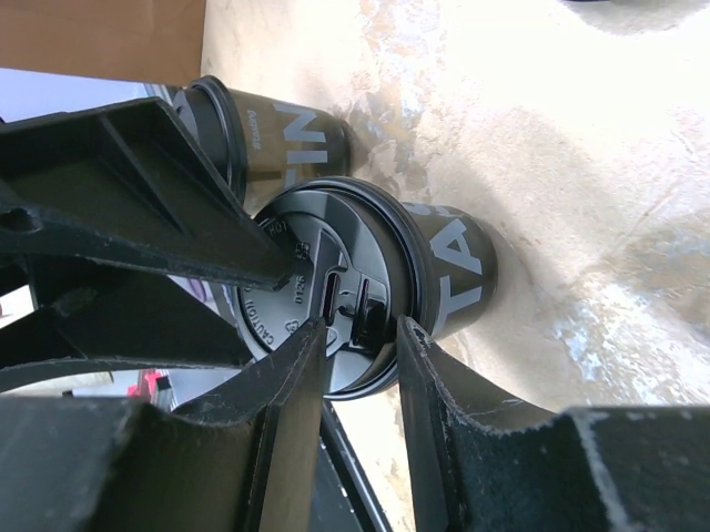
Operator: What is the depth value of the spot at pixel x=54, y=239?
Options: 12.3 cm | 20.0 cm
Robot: 12.3 cm
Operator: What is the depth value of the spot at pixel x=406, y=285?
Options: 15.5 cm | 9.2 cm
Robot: 15.5 cm
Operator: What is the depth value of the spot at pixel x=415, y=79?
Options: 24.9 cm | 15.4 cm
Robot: 24.9 cm
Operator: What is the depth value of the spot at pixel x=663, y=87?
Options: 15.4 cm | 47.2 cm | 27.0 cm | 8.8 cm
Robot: 15.4 cm
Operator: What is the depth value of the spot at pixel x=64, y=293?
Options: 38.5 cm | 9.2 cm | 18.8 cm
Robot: 18.8 cm
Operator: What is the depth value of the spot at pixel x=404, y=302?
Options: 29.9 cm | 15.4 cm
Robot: 15.4 cm
